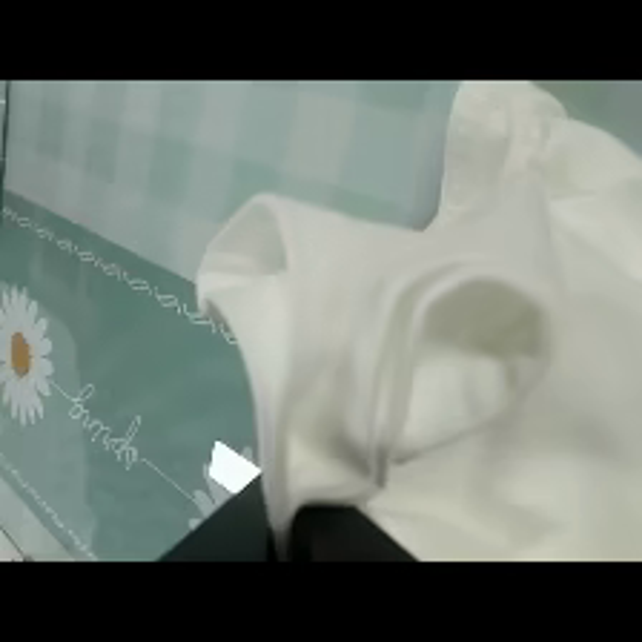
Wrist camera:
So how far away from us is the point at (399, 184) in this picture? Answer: Maybe 30.6cm.
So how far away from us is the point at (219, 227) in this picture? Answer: Maybe 39.9cm.
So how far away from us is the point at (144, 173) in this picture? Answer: Maybe 45.4cm.
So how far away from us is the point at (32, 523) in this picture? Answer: Maybe 63.2cm.
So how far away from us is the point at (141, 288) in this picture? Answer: Maybe 46.5cm.
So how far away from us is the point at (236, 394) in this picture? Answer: Maybe 39.7cm.
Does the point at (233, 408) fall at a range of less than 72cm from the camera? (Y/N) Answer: Y.
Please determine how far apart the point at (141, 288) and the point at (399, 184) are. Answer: 22.4cm
